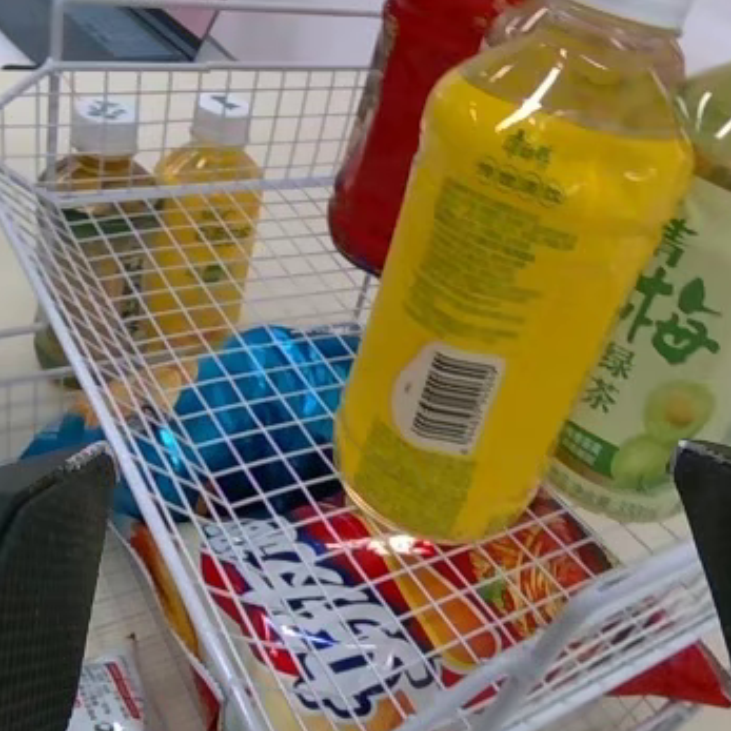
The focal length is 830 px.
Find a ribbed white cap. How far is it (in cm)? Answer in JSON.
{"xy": [222, 112], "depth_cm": 39.6}
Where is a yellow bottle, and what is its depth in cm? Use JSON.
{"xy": [555, 161], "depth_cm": 16.2}
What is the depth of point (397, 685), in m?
0.257
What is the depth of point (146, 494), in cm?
18.6
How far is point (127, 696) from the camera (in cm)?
28.1
